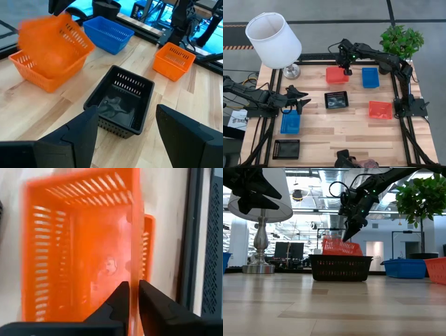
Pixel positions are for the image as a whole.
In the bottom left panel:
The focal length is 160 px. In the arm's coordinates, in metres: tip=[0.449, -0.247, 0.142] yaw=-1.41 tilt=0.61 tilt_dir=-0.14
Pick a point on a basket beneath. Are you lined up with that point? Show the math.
Basket beneath: at (148, 244)
Where the gripper would land if lowered vertically: (103, 292)
Gap right in the image: about 0.055 m
Gap up in the image: about 0.064 m
Image right, in the arm's axes = (cos(yaw), sin(yaw)) = (cos(-1.41), sin(-1.41)) = (0.160, -0.987)
Image up, in the arm's axes = (-sin(yaw), cos(yaw)) = (0.987, 0.160)
Move = gap right * image right + gap up * image up = 0.055 * (0.160, -0.987) + 0.064 * (0.987, 0.160) = (0.072, -0.044) m
New position = tip + move = (0.449, -0.247) + (0.072, -0.044) = (0.521, -0.291) m
Distance to move = sqrt(0.072^2 + (-0.044)^2) = 0.084 m
Lined up (within 0.02 m)? 0.084 >= 0.02, so no
